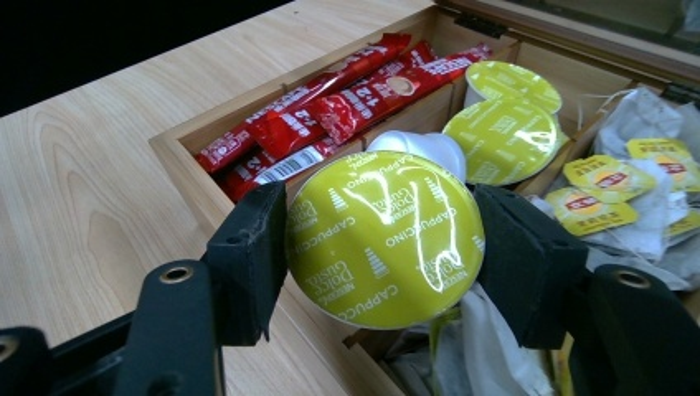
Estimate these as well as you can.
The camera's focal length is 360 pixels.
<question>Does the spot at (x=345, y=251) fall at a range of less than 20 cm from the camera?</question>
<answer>Yes</answer>
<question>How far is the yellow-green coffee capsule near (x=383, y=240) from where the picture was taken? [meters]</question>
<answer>0.080 m</answer>
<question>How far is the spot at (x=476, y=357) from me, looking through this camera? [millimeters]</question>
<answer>105 mm</answer>
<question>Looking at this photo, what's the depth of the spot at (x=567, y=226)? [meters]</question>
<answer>0.159 m</answer>
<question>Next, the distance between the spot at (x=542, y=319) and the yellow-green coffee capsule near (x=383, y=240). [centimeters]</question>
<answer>3.5 cm</answer>
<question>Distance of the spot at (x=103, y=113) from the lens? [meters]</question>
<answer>0.328 m</answer>
